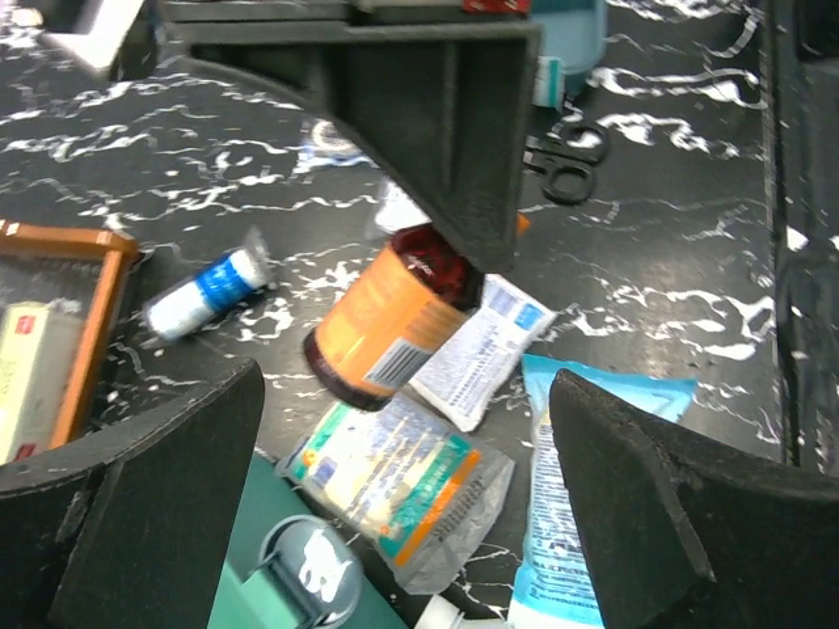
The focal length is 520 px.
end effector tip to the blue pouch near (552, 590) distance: 20cm
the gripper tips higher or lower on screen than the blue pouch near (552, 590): higher
